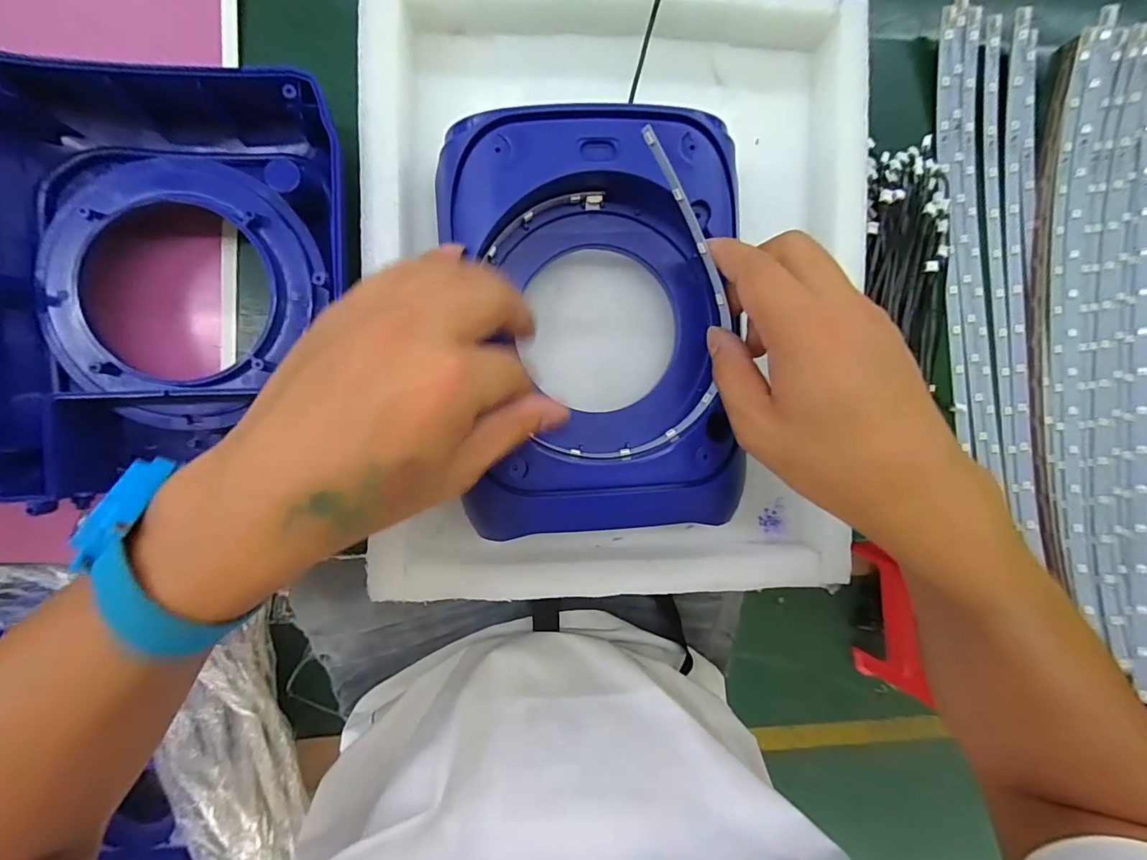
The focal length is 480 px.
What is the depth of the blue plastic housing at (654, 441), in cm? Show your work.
Endpoints: (588, 105), (588, 530)
Real size ~ 22.8 cm
Size in pixels = 530 - 105 = 425 px
Distance from the camera = focal length * real size / size in pixels = 480 * 22.8 / 425 = 25.8 cm
